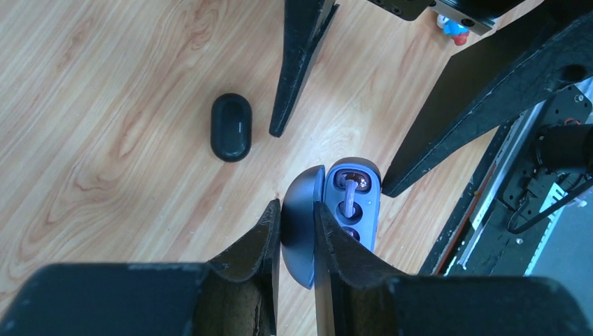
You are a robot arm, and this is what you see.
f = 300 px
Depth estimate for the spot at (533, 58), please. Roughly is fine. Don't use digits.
eighty-nine millimetres
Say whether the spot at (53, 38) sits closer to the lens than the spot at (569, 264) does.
yes
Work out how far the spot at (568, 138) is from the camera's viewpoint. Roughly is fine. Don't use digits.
three hundred seventy-five millimetres
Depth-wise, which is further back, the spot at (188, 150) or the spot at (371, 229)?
the spot at (188, 150)
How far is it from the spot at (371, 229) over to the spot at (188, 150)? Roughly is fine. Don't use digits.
two hundred seventeen millimetres
